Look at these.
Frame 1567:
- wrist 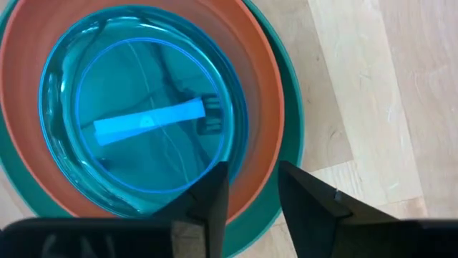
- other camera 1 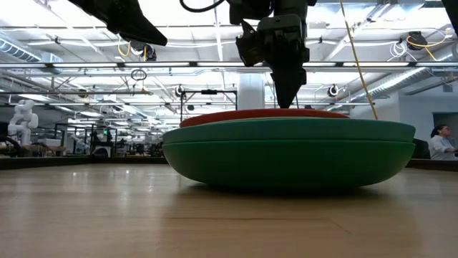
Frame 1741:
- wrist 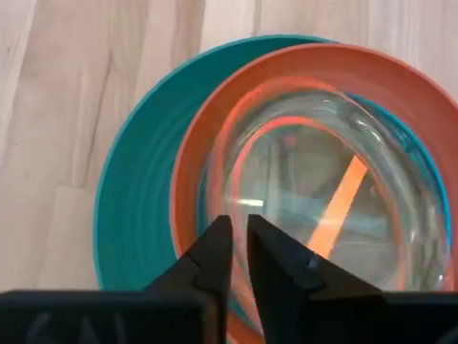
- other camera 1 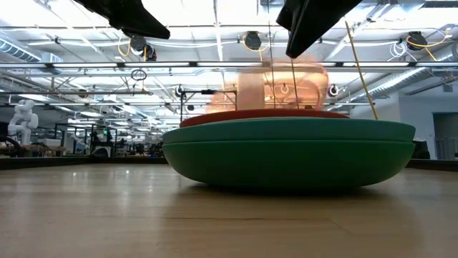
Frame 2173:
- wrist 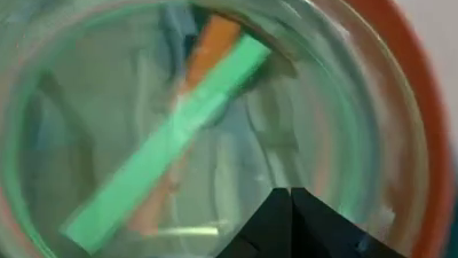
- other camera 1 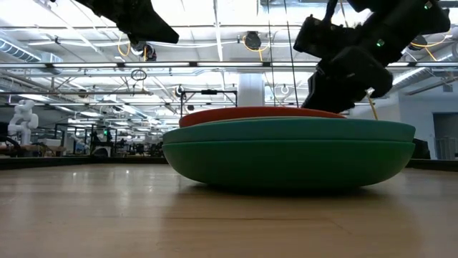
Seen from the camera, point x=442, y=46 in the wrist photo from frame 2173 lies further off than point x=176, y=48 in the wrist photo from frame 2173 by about 7.3 centimeters.
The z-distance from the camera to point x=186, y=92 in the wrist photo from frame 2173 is 15.2 centimeters.
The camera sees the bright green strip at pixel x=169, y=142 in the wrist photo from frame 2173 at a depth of 14.4 centimeters.
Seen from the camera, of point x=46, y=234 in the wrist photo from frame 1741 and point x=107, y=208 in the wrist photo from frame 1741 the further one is point x=46, y=234 in the wrist photo from frame 1741.
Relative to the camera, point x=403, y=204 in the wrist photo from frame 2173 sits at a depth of 13.2 centimeters.
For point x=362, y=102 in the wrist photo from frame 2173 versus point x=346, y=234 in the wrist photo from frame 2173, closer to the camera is point x=346, y=234 in the wrist photo from frame 2173.
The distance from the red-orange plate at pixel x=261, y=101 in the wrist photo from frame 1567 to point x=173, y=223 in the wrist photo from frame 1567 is 12.4 centimeters.
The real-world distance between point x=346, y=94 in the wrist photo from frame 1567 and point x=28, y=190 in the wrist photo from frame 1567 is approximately 28.5 centimeters.
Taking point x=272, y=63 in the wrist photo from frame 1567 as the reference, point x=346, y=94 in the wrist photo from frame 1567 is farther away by 4.9 centimeters.
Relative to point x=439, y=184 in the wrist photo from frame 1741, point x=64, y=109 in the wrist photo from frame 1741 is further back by 3.4 centimeters.
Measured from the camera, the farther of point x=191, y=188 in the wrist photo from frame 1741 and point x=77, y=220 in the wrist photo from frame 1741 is point x=77, y=220 in the wrist photo from frame 1741.
